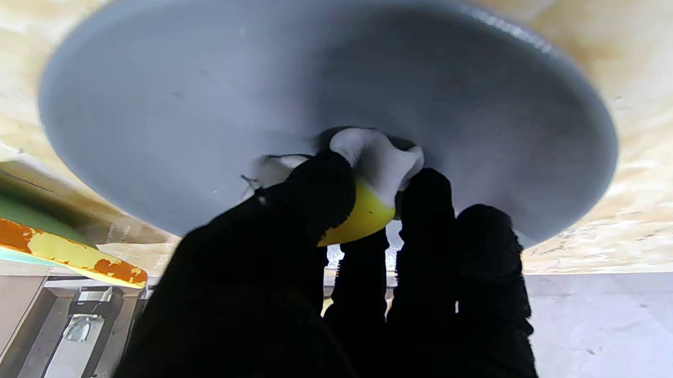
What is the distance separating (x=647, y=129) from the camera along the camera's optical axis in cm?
9.7

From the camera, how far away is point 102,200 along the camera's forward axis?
18.5 cm

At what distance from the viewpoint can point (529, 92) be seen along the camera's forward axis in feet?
0.216

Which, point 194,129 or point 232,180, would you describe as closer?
point 194,129

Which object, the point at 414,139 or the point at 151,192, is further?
the point at 151,192

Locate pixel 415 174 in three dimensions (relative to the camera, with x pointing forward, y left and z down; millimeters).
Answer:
(116, -30, -6)

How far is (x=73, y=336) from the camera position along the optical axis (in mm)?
419

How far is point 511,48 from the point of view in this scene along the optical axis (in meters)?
0.056

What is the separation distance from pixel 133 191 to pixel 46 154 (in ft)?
0.193

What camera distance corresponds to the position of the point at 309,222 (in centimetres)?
7.8

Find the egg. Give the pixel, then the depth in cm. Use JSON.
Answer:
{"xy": [369, 182], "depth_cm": 11.4}

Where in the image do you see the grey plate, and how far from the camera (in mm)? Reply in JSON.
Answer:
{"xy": [153, 99], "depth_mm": 79}

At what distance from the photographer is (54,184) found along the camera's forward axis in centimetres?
16.8

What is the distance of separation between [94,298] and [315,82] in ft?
1.779

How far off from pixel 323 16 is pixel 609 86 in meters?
0.083

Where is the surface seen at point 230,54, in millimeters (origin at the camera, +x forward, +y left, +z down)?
(66, 23, -29)

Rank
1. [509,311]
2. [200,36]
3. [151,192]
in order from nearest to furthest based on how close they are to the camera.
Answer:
[200,36]
[509,311]
[151,192]

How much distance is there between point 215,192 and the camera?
132mm

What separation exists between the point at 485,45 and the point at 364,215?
76 millimetres
